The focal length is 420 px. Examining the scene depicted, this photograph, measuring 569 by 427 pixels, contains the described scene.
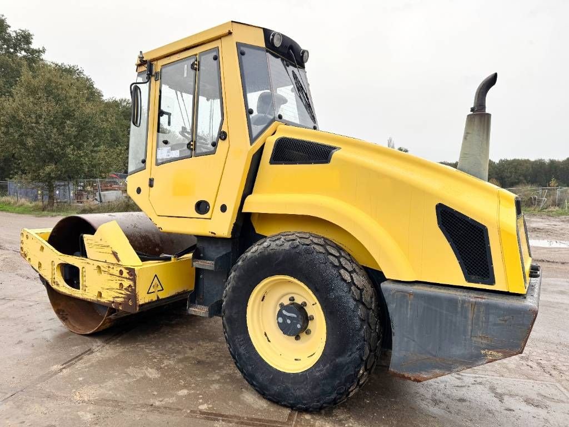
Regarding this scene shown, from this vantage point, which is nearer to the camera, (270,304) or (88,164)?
(270,304)

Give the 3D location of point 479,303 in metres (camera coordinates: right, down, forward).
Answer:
(1.05, 0.48, 2.24)

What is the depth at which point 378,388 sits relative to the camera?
123 inches

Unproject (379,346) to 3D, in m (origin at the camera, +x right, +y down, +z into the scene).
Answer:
(0.58, 0.81, 2.54)

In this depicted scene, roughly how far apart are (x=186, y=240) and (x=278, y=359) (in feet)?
6.43

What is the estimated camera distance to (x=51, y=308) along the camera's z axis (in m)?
4.84

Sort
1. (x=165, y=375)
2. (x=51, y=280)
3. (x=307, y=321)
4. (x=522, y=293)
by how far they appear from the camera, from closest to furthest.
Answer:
1. (x=522, y=293)
2. (x=307, y=321)
3. (x=165, y=375)
4. (x=51, y=280)

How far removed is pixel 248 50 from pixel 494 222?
218 cm

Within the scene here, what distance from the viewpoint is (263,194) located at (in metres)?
3.02

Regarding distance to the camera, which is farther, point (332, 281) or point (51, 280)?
point (51, 280)

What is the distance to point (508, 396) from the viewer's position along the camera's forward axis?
10.1 feet

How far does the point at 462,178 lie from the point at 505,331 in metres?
0.92

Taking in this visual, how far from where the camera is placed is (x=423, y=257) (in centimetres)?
245

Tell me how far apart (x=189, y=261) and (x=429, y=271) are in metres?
2.16

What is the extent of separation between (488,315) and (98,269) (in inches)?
118

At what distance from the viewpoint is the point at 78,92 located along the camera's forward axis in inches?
742

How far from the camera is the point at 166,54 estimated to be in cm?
358

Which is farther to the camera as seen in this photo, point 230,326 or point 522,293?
point 230,326

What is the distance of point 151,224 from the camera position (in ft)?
13.9

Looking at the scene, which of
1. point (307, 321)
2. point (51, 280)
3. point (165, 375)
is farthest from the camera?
point (51, 280)

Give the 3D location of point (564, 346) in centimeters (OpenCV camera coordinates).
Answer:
(276, 130, 409)

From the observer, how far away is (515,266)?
2279mm

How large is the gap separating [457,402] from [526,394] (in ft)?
1.94
